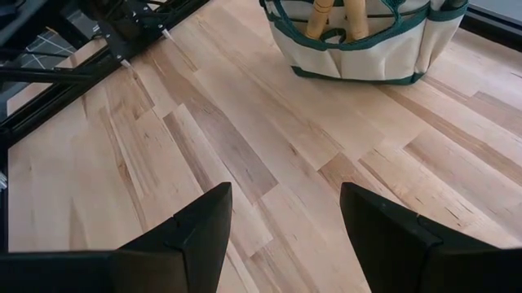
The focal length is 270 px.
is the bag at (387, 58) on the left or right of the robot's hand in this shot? right
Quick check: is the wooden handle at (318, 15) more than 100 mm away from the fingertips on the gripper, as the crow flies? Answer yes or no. yes
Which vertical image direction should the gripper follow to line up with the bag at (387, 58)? up
